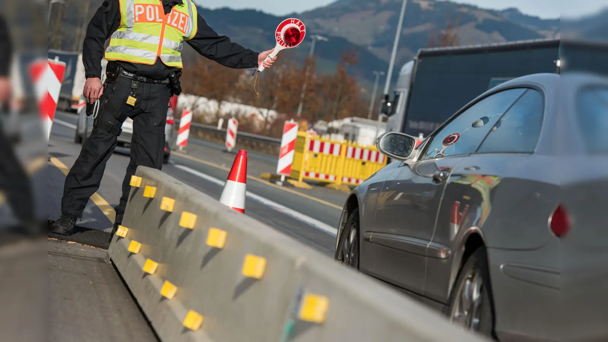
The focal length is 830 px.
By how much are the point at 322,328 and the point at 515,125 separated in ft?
6.20

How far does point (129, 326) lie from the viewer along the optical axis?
427 centimetres

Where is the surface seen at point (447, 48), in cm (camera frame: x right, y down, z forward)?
(390, -332, 2256)

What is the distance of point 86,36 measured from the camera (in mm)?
6406

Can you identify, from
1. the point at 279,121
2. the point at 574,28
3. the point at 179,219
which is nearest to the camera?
the point at 574,28

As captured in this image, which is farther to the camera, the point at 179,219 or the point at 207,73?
the point at 207,73

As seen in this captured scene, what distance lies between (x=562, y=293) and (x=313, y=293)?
773mm

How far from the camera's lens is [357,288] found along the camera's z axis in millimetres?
2320

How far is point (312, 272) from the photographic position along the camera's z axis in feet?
8.69

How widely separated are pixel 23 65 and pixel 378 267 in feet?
12.5

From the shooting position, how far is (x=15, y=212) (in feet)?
4.97

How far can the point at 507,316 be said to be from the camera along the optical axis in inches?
122

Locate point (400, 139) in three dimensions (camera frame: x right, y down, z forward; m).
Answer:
(0.63, -0.20, 5.37)

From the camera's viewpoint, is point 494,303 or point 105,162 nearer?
point 494,303

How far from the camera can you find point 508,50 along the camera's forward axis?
63.0 feet

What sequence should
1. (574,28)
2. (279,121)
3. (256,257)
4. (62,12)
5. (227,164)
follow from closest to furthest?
(574,28) → (256,257) → (62,12) → (227,164) → (279,121)

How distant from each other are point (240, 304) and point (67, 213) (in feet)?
11.8

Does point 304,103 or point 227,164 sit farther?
point 304,103

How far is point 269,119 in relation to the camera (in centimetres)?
6247

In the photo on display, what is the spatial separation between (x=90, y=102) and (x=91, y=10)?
233 inches

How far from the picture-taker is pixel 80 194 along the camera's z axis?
21.3 feet

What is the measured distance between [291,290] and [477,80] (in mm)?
18441

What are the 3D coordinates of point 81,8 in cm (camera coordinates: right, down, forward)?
(-197, -144, 734)
